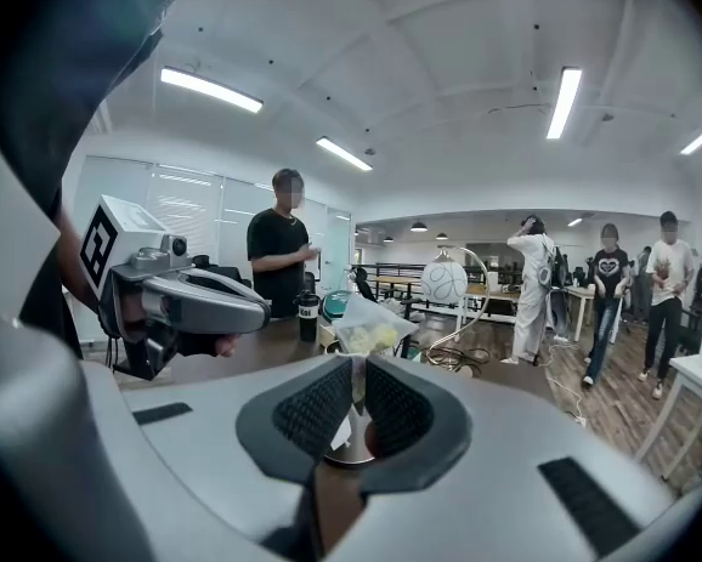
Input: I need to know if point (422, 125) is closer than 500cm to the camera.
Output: Yep
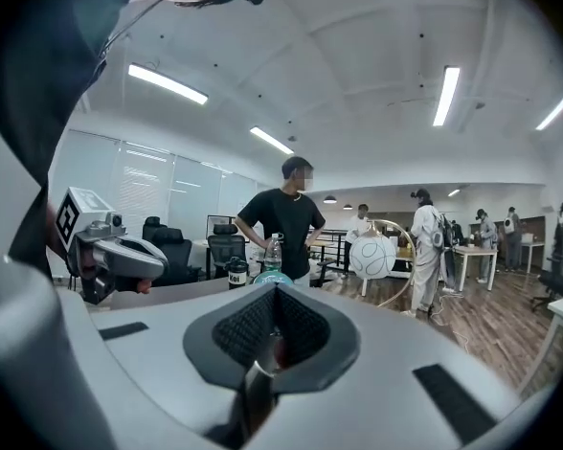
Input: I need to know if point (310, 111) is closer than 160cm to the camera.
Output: Nope
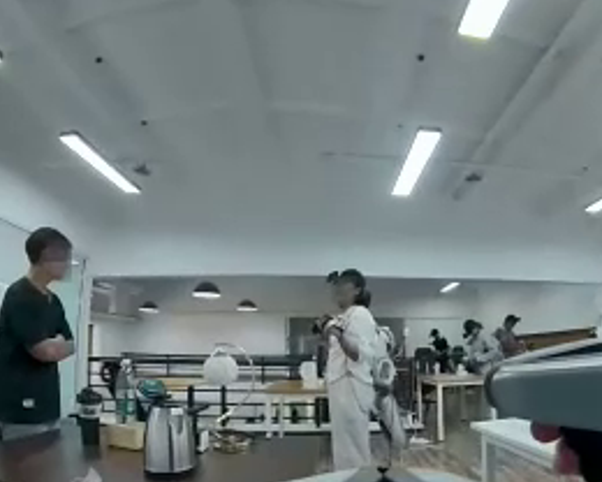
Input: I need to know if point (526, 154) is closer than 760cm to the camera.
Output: Yep
